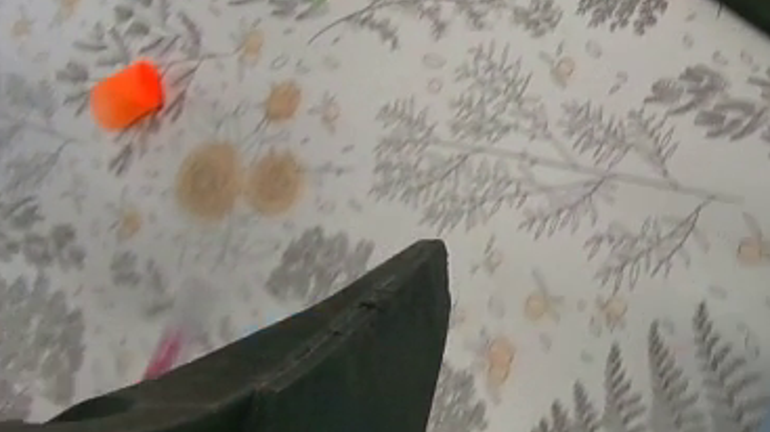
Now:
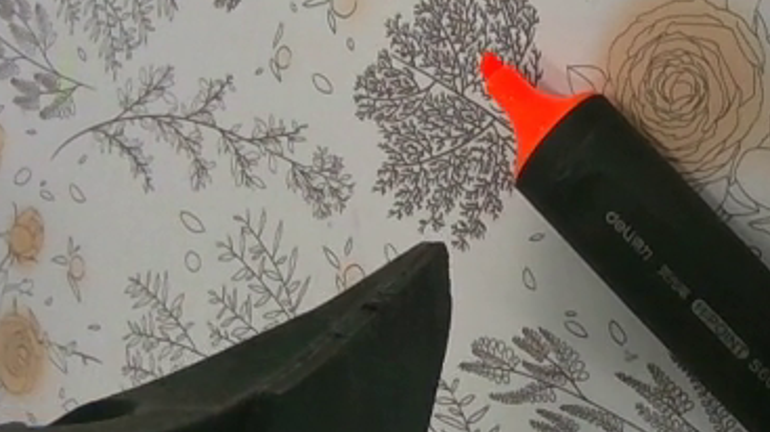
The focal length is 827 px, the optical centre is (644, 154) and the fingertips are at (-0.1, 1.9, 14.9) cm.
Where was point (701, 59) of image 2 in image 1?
out of view
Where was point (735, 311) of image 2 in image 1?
out of view
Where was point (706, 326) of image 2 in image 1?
out of view
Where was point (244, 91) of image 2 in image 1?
out of view
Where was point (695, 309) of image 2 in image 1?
out of view
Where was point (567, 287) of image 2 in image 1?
[713, 37]
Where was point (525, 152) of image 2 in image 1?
out of view
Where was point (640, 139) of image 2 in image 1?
out of view
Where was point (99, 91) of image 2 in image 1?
out of view
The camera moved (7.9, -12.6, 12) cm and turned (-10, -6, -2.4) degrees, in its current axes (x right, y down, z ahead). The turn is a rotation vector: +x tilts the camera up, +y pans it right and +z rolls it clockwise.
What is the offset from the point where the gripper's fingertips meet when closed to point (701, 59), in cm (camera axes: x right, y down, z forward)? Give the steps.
Same point in image 1: out of view, so can't triangulate
Estimated depth ~ 17.1 cm
Right of the camera = (x - centre x) * depth / focal length = (701 - 644) * 17.1 / 827 = 1.2 cm
Down from the camera = (y - centre y) * depth / focal length = (59 - 154) * 17.1 / 827 = -2.0 cm
Offset = (right, down, depth) - fingertips = (1.2, -2.0, 17.1) - (-0.1, 1.9, 14.9) = (1.3, -3.9, 2.2) cm
Between the fingers? no
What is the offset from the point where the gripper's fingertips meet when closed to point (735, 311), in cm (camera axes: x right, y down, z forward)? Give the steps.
Same point in image 1: out of view, so can't triangulate
Estimated depth ~ 15.5 cm
Right of the camera = (x - centre x) * depth / focal length = (735 - 644) * 15.5 / 827 = 1.7 cm
Down from the camera = (y - centre y) * depth / focal length = (311 - 154) * 15.5 / 827 = 2.9 cm
Offset = (right, down, depth) - fingertips = (1.7, 2.9, 15.5) - (-0.1, 1.9, 14.9) = (1.8, 1.0, 0.6) cm
Between the fingers? maybe
